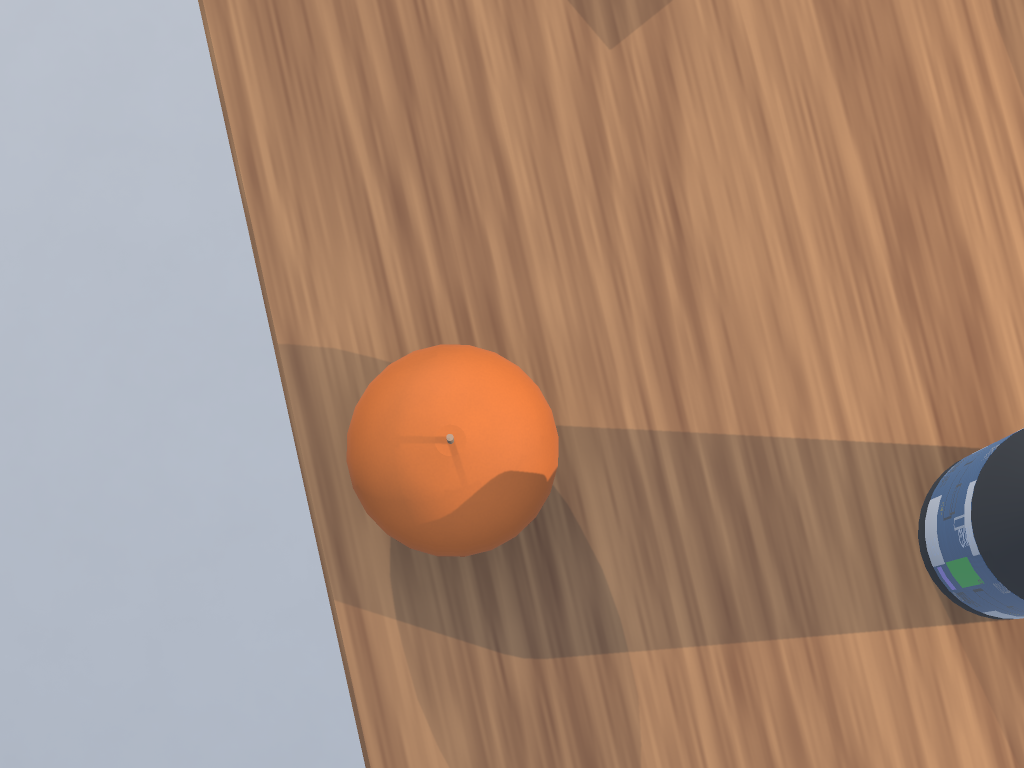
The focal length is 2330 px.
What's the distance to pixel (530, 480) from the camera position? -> 825mm
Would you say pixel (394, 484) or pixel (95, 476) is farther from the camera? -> pixel (95, 476)
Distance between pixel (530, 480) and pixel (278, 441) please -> 1022mm
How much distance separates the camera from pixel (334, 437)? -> 886mm
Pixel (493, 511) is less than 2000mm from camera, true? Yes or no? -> yes
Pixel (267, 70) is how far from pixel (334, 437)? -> 146mm
